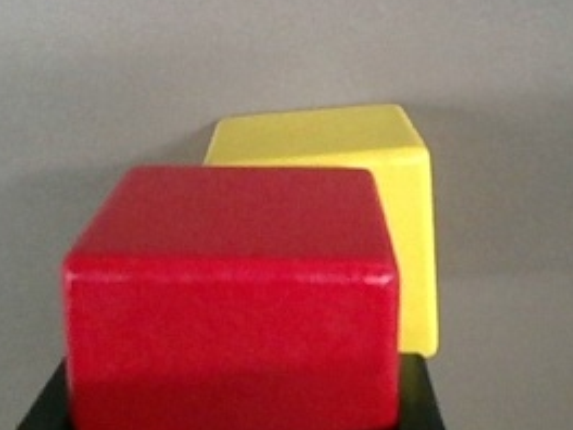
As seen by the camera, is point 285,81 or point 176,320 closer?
point 176,320

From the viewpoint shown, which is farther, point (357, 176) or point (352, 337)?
point (357, 176)

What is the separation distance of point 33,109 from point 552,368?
0.168 metres

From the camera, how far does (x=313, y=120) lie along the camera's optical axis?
223 mm

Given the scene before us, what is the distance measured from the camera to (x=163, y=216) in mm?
140

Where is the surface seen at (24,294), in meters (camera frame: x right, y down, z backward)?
(-0.076, 0.022, -0.249)

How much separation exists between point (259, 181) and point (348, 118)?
6.9 cm

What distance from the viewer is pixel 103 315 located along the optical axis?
4.90 inches

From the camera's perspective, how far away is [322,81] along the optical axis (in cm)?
22.8

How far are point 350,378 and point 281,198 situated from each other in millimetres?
36

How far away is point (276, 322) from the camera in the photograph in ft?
0.406

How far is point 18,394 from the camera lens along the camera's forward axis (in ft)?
0.852

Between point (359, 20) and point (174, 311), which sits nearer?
point (174, 311)

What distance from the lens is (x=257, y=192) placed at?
0.152 m

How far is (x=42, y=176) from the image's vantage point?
0.238 metres

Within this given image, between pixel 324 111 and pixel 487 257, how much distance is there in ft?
0.210

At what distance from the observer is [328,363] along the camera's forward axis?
0.413 ft

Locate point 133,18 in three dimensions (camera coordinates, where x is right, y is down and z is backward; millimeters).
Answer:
(-41, -53, -223)

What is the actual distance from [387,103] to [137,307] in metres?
0.125

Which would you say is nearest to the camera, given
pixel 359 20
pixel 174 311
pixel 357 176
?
pixel 174 311

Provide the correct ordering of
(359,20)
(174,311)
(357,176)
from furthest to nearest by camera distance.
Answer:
1. (359,20)
2. (357,176)
3. (174,311)

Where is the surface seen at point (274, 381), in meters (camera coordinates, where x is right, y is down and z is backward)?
(-0.002, 0.024, -0.127)
